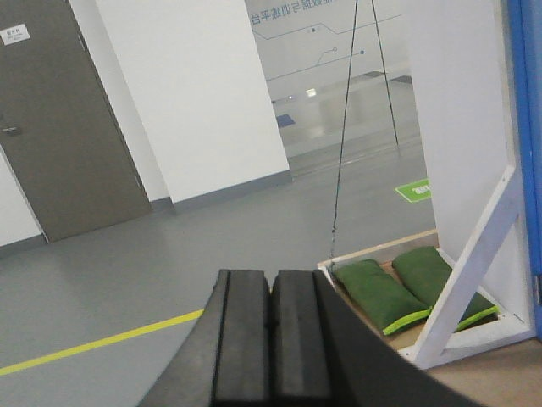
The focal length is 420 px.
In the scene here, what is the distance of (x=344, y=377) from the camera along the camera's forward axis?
0.238ft

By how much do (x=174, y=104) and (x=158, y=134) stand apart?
24.4 centimetres

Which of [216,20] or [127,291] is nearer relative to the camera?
[127,291]

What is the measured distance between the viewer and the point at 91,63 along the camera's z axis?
3032 millimetres

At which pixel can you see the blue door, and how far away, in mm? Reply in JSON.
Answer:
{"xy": [530, 126], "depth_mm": 1014}

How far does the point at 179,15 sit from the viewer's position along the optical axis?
278.2cm

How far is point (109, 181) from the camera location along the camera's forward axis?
330.3 cm

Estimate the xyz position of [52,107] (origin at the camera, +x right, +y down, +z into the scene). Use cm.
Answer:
(-163.3, -60.4, 310.5)

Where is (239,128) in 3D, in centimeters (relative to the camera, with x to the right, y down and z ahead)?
(-25.4, -43.9, 302.7)

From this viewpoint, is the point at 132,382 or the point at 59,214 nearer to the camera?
the point at 132,382

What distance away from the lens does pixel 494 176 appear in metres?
1.200

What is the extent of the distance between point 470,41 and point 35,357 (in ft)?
7.016

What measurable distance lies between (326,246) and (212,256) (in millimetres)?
666

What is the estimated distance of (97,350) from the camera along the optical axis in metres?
1.837

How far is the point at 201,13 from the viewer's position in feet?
9.151

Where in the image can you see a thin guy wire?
(342, 143)

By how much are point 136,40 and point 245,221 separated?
1.408 m

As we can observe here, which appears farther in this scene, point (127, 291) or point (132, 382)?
point (127, 291)

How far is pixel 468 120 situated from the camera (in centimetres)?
124.7
